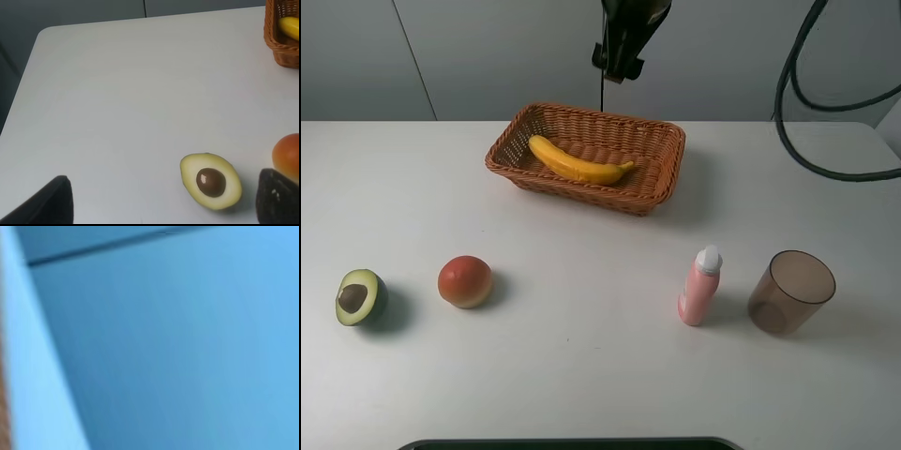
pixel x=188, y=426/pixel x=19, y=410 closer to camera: pixel x=19, y=410
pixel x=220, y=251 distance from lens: 53 cm
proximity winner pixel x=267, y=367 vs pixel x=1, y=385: pixel x=1, y=385
